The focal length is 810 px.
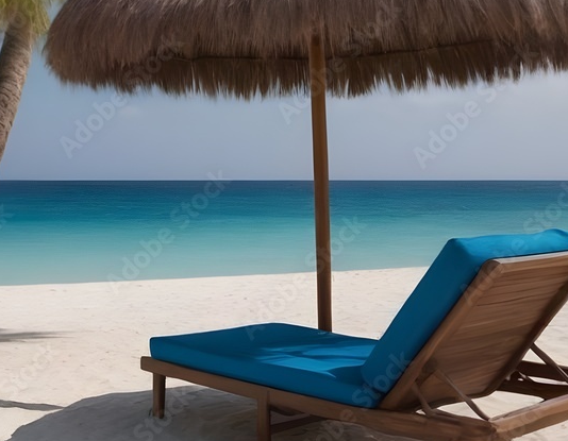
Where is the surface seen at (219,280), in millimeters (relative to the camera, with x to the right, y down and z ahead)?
(-958, 871, 12003)

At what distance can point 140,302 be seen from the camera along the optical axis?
9.24 metres

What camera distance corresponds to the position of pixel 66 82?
175 inches

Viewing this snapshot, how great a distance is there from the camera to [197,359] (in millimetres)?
3571

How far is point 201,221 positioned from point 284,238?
26.5 feet

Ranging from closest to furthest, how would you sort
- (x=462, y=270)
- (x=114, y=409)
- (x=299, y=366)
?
(x=462, y=270) < (x=299, y=366) < (x=114, y=409)

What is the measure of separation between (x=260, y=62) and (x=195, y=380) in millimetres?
2681

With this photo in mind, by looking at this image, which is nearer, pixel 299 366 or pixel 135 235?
pixel 299 366

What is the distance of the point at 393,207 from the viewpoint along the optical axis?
3877cm

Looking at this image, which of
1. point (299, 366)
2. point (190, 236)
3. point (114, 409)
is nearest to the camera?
point (299, 366)

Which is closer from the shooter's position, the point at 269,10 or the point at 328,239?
the point at 269,10

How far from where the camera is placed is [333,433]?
381cm

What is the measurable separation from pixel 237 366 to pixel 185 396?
1.15m

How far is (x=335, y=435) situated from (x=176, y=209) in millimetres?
35675

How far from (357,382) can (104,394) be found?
1.97 meters

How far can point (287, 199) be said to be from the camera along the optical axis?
147 ft

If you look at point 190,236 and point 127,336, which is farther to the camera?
point 190,236

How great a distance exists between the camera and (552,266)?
2899mm

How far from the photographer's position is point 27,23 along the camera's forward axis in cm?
579

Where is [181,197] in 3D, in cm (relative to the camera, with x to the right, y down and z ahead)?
(-602, -138, 4704)

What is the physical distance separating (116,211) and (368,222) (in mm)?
11802

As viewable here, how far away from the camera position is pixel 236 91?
5653mm

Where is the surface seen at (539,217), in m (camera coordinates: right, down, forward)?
(11.44, -0.21, 37.46)
